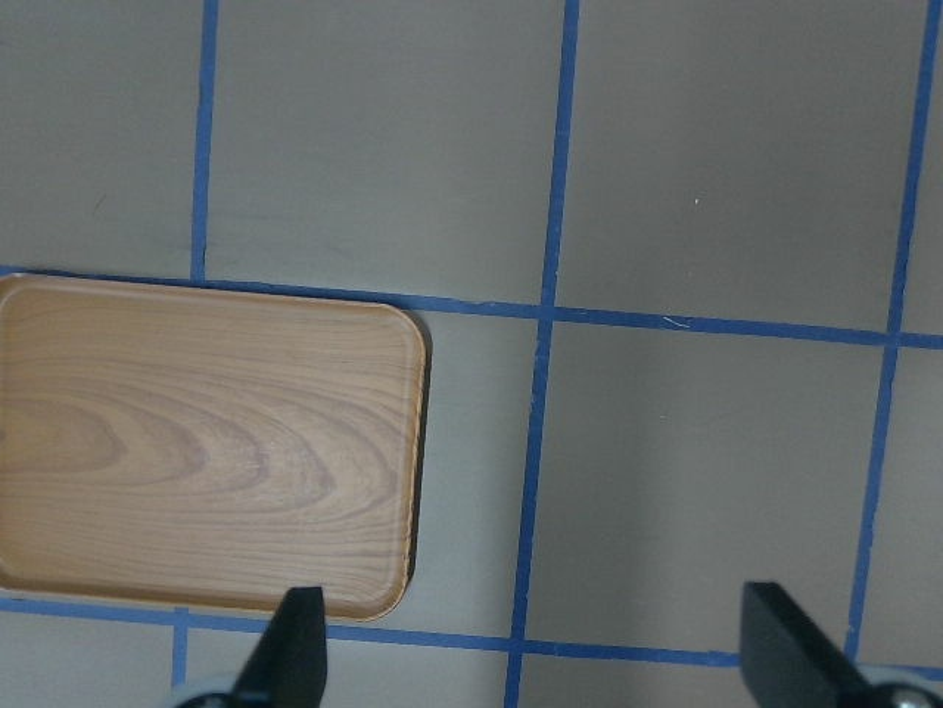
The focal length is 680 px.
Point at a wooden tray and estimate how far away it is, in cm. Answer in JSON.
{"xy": [211, 446], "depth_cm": 48.4}
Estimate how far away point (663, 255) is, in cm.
47.5
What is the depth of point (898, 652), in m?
0.495
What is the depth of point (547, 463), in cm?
48.6
